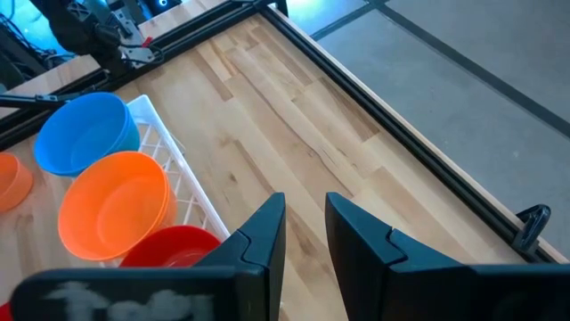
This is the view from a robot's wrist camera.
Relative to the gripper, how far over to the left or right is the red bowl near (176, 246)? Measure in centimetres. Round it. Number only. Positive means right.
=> -12
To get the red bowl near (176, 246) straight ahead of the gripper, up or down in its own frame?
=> down
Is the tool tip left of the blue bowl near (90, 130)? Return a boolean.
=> False
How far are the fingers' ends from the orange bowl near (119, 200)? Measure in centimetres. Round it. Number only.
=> 32
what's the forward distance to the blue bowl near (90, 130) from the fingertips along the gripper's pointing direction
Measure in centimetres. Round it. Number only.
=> 29
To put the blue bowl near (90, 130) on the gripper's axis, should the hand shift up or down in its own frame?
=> down
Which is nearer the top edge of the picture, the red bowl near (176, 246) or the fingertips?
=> The fingertips
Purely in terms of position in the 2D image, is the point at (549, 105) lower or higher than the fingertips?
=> Higher
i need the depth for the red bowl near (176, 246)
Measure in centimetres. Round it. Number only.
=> 30
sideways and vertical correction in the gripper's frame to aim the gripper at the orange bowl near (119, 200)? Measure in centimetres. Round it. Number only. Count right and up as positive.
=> [-21, -11]
